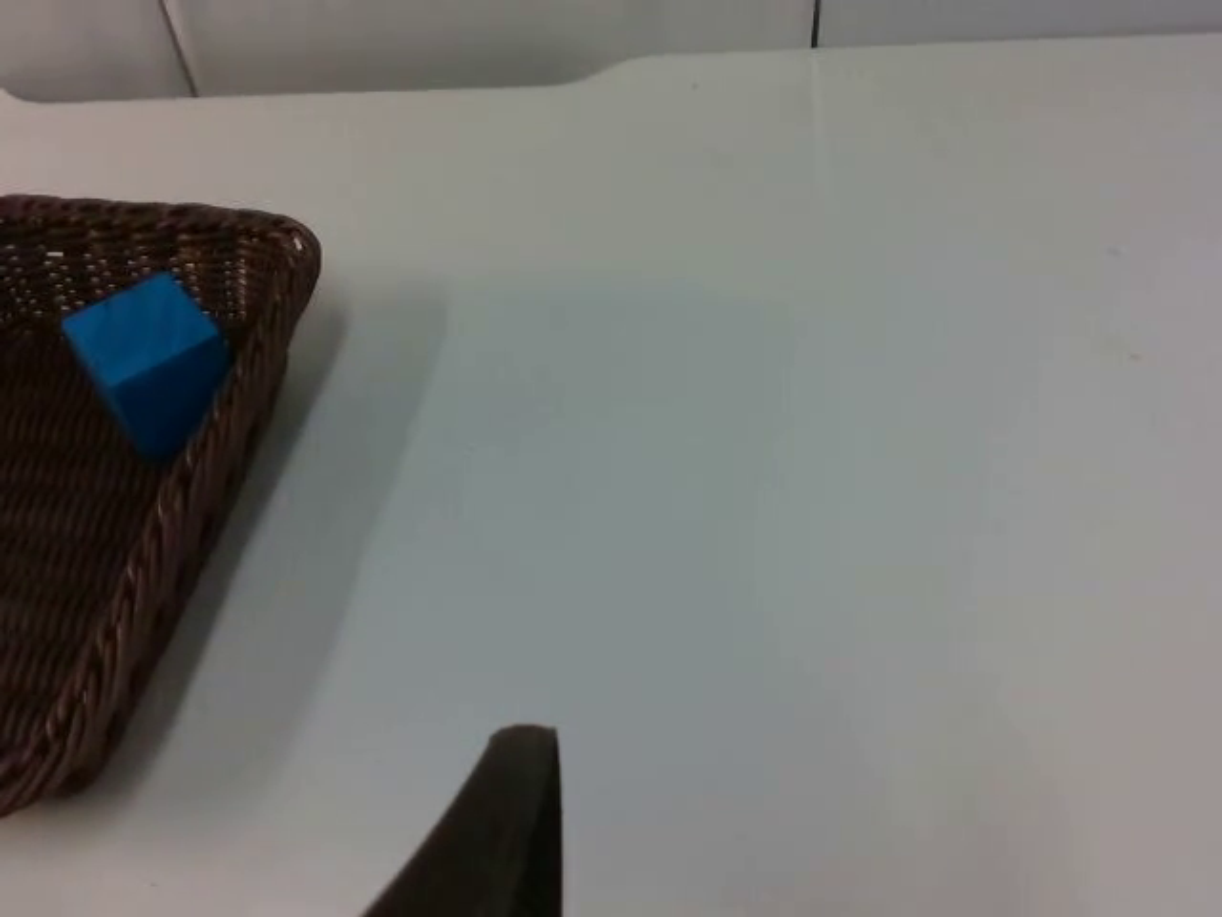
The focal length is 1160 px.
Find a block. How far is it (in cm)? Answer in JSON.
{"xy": [146, 362], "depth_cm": 48.0}
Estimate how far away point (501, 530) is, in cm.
49.6
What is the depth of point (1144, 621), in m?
0.45
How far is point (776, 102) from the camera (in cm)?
69.2
